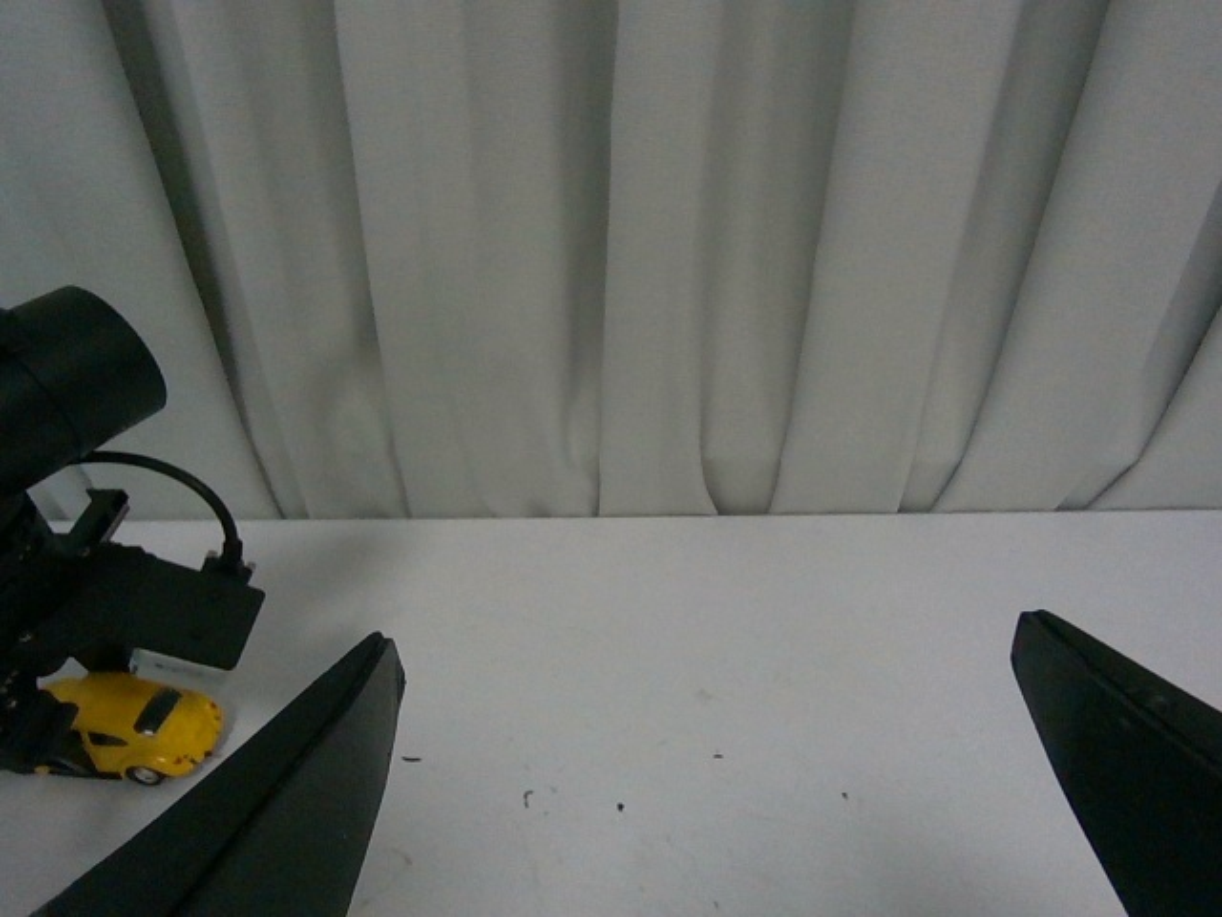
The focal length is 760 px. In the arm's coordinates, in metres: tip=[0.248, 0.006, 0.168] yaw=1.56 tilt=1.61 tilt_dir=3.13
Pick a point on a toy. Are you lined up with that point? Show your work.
Toy: at (134, 723)
Going straight down, the gripper lands: below the image
Error right in the image: about -0.233 m
Error up in the image: about 0.175 m
Image right, in the arm's axes = (cos(yaw), sin(yaw)) = (cos(1.56), sin(1.56)) = (0.011, 1.000)
Image up, in the arm's axes = (-sin(yaw), cos(yaw)) = (-1.000, 0.011)
Move = error right * image right + error up * image up = -0.233 * (0.011, 1.000) + 0.175 * (-1.000, 0.011) = (-0.178, -0.231) m
Target = tip + move = (0.248, 0.006) + (-0.178, -0.231) = (0.070, -0.225) m
Length of the move = sqrt((-0.178)^2 + (-0.231)^2) = 0.292 m
Lined up (within 0.02 m)? 0.292 >= 0.02, so no
